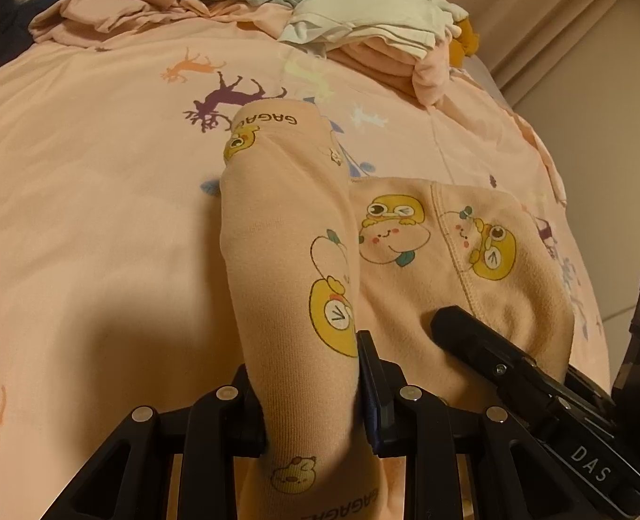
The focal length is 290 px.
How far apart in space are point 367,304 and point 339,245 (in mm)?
40

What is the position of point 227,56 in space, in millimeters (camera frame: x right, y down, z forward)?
(-114, -250, 279)

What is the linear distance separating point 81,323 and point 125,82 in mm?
230

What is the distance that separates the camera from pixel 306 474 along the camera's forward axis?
6.6cm

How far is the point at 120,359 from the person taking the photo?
11.2 centimetres

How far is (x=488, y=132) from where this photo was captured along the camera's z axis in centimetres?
52.0

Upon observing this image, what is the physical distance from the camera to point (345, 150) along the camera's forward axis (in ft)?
0.893

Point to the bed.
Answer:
(65, 225)

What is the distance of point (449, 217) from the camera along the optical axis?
0.151 m

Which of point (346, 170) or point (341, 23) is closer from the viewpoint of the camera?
point (346, 170)

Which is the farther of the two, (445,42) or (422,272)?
(445,42)

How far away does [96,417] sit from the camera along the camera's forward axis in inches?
3.62

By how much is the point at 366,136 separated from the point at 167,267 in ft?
0.853

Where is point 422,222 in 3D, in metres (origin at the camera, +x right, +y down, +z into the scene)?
(0.056, -0.020, 0.151)

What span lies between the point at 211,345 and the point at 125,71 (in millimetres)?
283

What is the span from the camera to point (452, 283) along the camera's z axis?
0.436 ft

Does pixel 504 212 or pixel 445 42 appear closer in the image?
pixel 504 212

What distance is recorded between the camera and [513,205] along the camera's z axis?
14.3 cm
